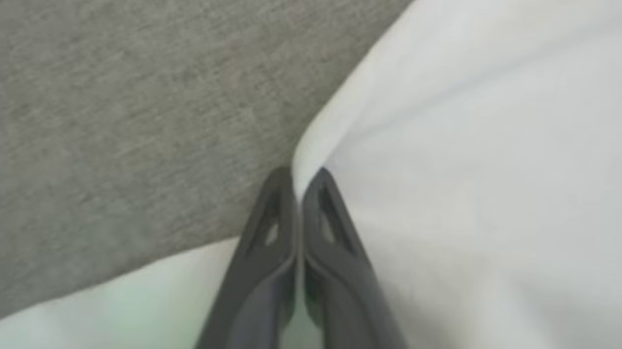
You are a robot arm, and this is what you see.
> What's the camera's distance to the surface at column 18, row 87? Roughly is fine.
about 95 millimeters
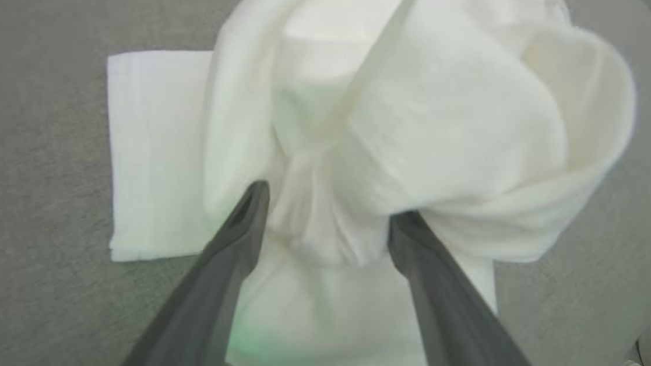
> What's the camera's distance to the surface at column 4, row 261? Roughly is fine.
about 101 millimeters
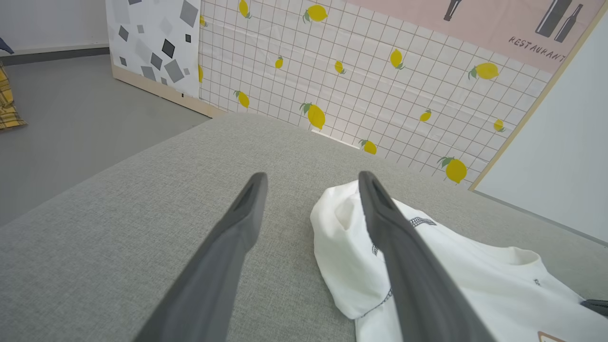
> What's the camera's distance to the surface at column 284, row 189? Roughly is fine.
about 292 millimeters
